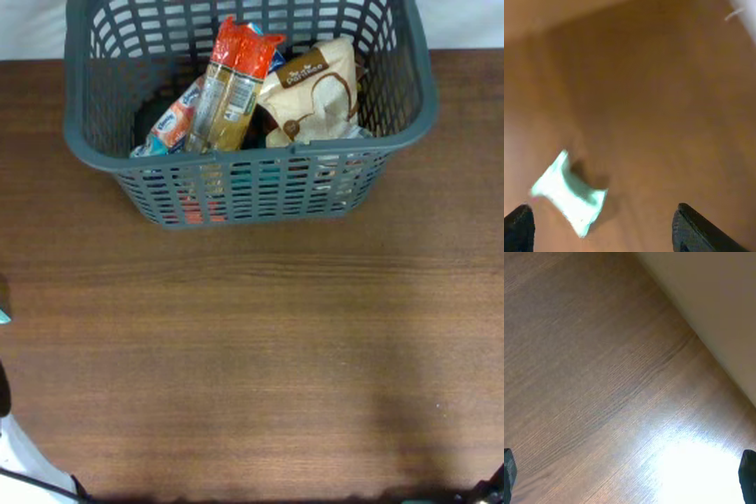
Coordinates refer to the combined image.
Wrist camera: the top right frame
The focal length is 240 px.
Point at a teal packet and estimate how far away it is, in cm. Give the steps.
Position in the image: (569, 193)
Opposite edges: (545, 170), (598, 215)
Size in the image = sqrt((598 - 545)**2 + (215 - 170)**2) = 70 px
Real size ~ 11.9 cm
Distance from the camera = focal length * real size / size in the image = 240 * 11.9 / 70 = 40.8 cm
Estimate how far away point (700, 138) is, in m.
0.45
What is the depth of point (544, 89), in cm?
46.3
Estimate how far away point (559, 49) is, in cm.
48.0
